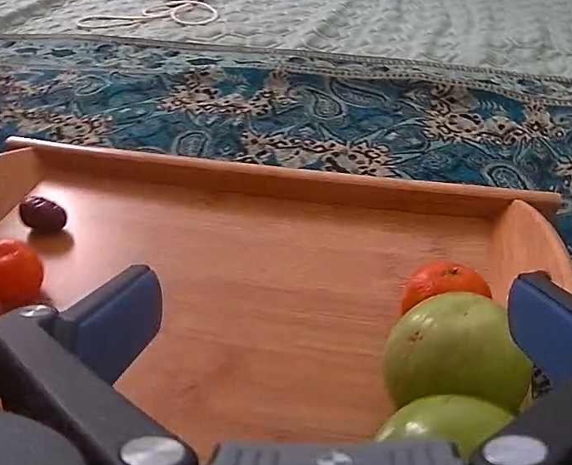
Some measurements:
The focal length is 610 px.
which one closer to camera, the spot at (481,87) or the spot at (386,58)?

the spot at (481,87)

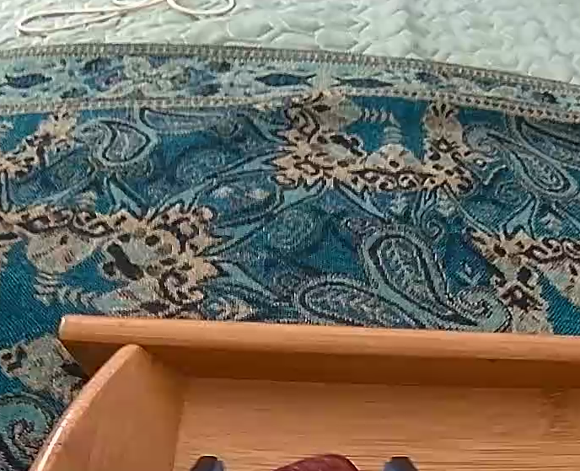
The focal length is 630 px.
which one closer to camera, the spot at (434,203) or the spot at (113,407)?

the spot at (113,407)

